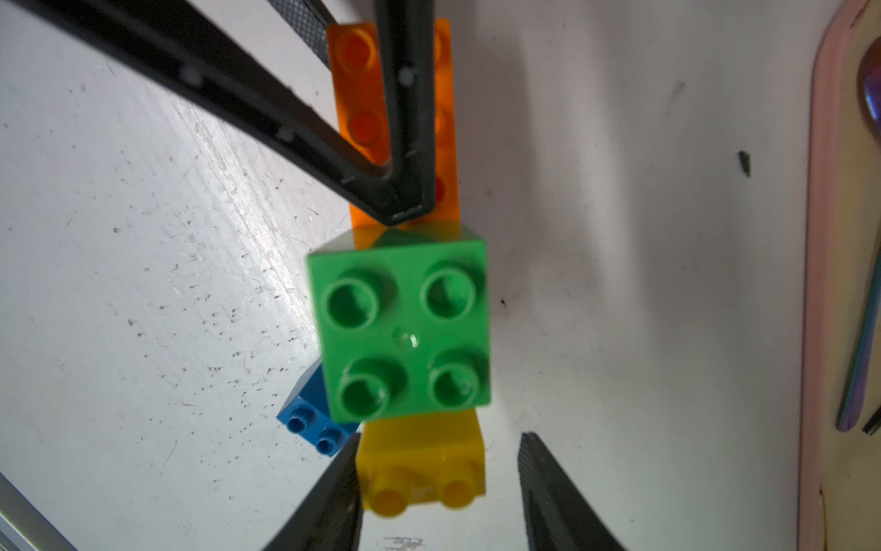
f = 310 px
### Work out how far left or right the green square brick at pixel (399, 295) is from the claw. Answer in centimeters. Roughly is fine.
left: 1

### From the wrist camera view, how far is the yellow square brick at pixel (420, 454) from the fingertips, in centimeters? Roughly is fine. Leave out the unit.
2

